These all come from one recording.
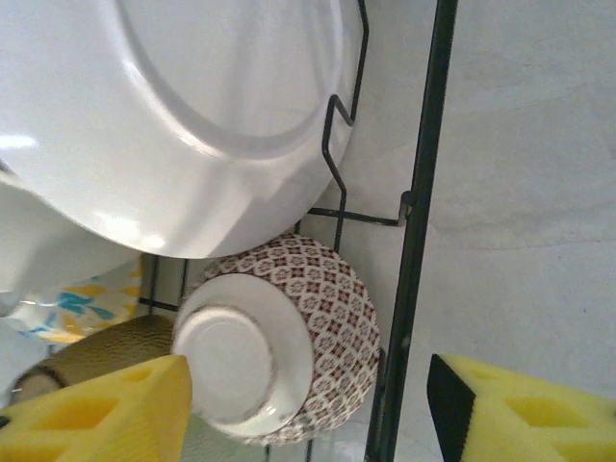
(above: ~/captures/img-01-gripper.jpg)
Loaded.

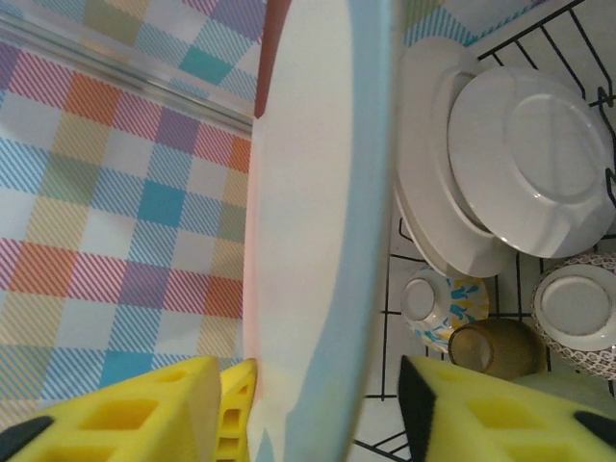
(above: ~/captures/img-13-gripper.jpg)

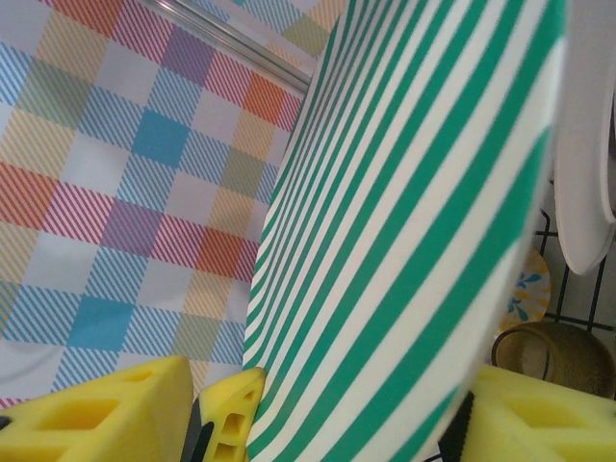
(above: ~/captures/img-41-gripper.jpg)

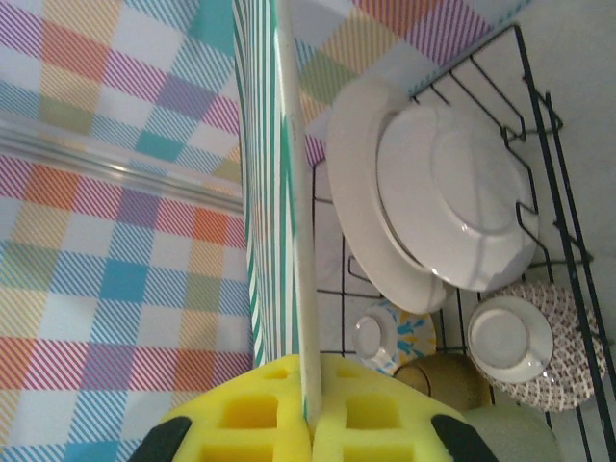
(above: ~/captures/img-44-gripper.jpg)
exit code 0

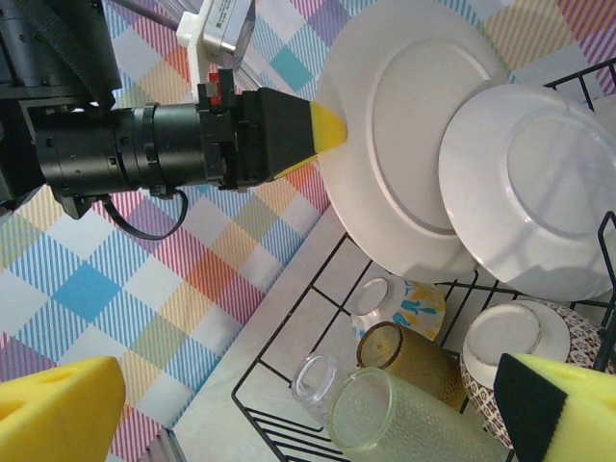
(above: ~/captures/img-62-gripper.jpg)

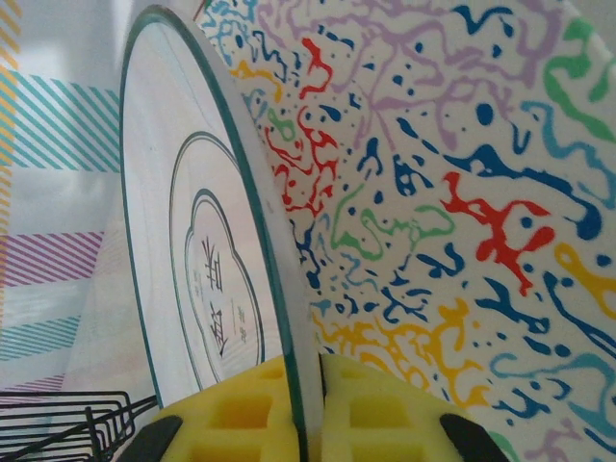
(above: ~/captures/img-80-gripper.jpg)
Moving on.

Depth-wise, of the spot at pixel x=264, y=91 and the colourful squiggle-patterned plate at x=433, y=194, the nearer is the colourful squiggle-patterned plate at x=433, y=194.
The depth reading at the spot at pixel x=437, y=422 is 6.1 cm.
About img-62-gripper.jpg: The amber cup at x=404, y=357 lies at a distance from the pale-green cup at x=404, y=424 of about 8.2 cm.
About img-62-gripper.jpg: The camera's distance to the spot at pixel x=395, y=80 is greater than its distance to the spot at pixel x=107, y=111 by 5.0 cm.
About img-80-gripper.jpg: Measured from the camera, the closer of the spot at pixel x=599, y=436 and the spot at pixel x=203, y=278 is the spot at pixel x=599, y=436.
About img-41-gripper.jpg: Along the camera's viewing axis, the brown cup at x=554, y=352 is 27.2 cm out.
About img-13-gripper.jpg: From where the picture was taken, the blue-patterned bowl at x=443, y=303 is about 44.0 cm away.
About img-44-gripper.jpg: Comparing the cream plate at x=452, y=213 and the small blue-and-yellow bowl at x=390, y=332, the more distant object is the small blue-and-yellow bowl.
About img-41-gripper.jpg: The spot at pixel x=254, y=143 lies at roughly 81.8 cm from the camera.
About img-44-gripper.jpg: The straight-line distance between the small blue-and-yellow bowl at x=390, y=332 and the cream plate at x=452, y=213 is 16.8 cm.
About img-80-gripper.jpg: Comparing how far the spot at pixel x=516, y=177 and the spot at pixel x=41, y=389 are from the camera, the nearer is the spot at pixel x=516, y=177.
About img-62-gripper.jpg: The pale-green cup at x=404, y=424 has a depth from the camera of 22.9 cm.
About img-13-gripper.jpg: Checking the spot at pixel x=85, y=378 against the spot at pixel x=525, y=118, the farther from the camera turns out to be the spot at pixel x=85, y=378.
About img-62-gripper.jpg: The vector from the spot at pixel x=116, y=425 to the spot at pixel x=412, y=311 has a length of 34.2 cm.
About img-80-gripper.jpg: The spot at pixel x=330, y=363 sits 8.3 cm from the camera.
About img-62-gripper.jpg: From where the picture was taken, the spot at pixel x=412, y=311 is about 39.2 cm away.
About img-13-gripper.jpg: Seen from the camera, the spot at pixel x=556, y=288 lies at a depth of 33.5 cm.
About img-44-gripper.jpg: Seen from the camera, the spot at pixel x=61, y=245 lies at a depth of 76.4 cm.
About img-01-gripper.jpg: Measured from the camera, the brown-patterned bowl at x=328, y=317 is 16.9 cm away.
